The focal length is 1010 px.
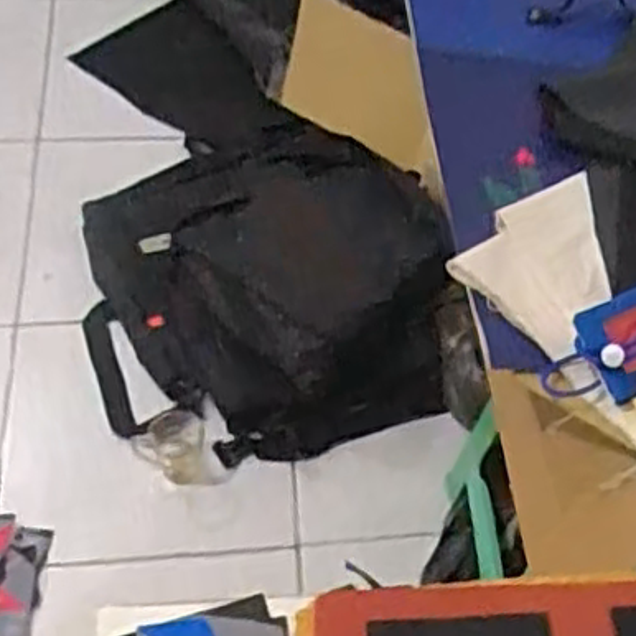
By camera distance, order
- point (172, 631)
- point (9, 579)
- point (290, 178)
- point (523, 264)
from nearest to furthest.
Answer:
point (172, 631)
point (523, 264)
point (9, 579)
point (290, 178)

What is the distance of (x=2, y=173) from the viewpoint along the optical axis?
5.789 ft

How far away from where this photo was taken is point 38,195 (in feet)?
5.715

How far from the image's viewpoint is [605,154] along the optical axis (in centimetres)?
95.9

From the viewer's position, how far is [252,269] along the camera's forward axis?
61.28 inches

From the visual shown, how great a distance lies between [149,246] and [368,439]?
18.09 inches

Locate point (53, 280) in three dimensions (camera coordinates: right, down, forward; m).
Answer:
(-0.403, -0.054, 1.628)

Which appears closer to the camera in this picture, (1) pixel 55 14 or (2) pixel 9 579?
(2) pixel 9 579

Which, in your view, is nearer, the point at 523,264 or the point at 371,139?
the point at 523,264

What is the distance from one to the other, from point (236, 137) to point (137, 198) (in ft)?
0.747

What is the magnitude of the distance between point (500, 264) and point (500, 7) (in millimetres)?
354

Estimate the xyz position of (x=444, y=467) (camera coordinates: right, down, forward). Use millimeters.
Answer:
(177, 208, 1385)

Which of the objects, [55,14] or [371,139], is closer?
[371,139]

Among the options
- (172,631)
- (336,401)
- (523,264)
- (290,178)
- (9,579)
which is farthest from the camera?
(290,178)

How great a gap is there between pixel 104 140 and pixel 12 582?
791 millimetres

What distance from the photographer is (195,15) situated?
6.376ft

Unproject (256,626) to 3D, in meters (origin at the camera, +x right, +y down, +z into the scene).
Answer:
(-0.040, 0.202, 0.654)

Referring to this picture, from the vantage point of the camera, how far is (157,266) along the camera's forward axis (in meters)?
1.577

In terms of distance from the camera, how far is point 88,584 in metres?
1.316

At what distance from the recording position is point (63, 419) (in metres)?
1.464

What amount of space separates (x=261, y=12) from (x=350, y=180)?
0.499 metres

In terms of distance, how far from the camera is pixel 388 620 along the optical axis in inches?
20.58

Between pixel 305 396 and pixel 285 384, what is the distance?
3.4 cm
